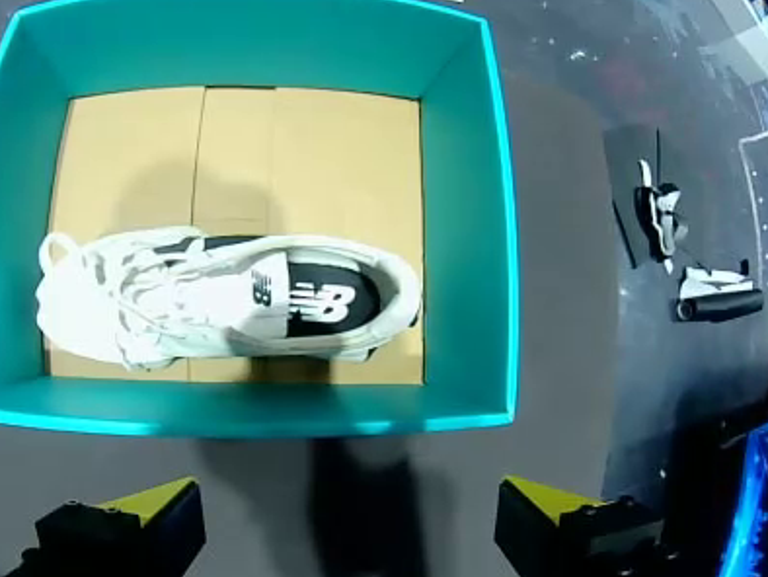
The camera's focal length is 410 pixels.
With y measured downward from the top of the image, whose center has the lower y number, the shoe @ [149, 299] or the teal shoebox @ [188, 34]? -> the teal shoebox
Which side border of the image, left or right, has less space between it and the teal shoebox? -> left
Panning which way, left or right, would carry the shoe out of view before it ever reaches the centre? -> right
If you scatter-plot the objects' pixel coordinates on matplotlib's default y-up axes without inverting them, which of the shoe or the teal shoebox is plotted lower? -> the teal shoebox
